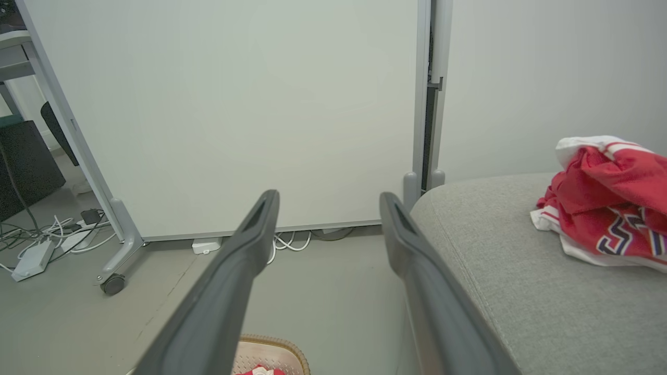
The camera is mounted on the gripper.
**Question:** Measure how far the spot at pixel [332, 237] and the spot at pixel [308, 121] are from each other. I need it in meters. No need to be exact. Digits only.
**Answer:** 0.42

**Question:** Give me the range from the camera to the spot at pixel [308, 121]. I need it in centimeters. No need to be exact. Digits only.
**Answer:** 70

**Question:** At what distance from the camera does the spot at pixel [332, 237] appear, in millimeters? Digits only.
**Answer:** 899

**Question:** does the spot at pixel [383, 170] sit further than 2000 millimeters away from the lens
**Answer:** no

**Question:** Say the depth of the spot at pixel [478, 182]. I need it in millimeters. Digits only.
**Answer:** 459

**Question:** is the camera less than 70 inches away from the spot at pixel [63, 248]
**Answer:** yes

